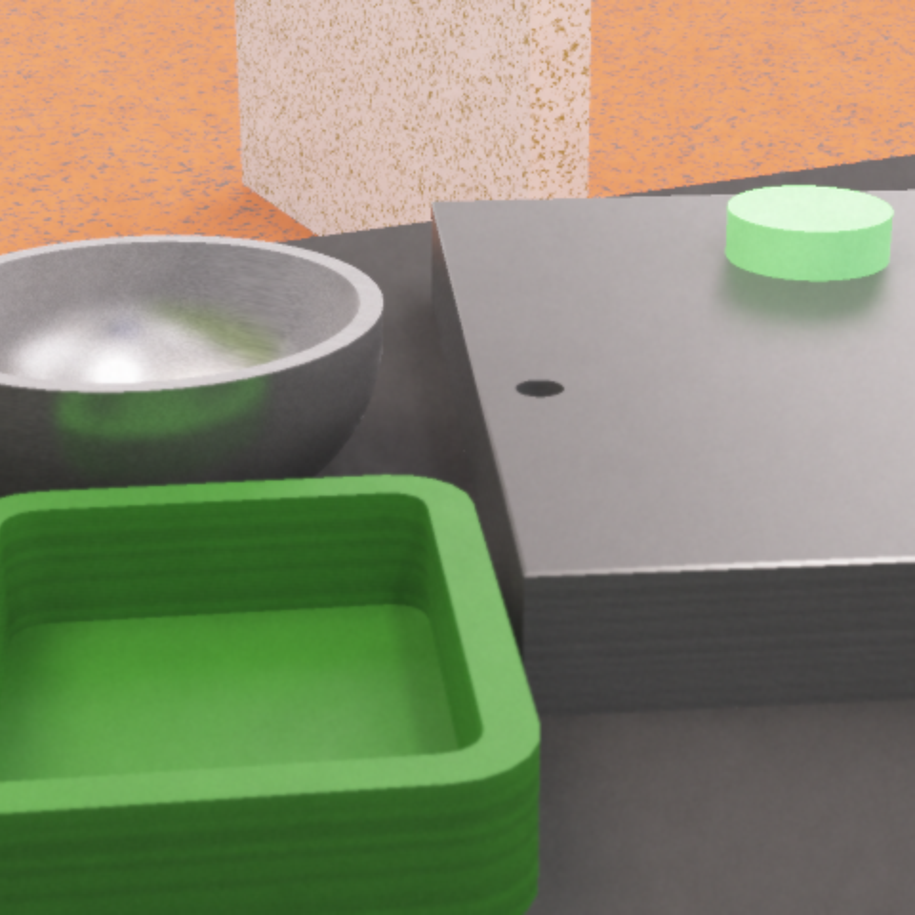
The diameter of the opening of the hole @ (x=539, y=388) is 0.3 inches.
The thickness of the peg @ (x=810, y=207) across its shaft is 1.3 inches.
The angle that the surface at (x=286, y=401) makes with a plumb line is 4°.
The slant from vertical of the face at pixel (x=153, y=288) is 8°.
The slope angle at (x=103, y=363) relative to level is 58°.
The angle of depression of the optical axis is 23°.
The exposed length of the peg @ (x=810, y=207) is 0.4 inches.
